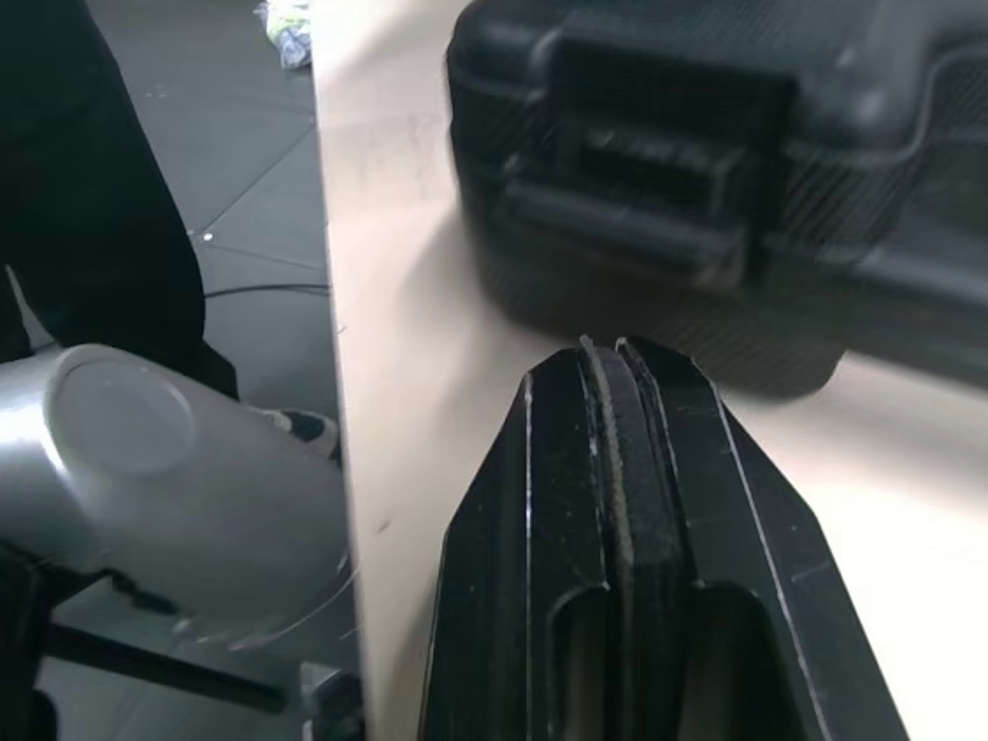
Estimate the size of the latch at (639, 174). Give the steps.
Real size ≈ 3.0 cm
Endpoints: (615, 262), (672, 56)
Size in pixels = √((672 - 615)² + (262 - 56)²) = 214 px
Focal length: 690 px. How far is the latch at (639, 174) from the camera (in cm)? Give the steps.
Distance = focal length × real size / size in pixels = 690 × 3.0 / 214 = 9.7 cm
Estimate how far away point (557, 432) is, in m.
0.068
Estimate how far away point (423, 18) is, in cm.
24.8
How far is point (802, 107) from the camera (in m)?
0.081
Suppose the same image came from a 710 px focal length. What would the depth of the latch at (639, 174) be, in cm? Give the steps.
Distance = focal length × real size / size in pixels = 710 × 3.0 / 214 = 10.0 cm
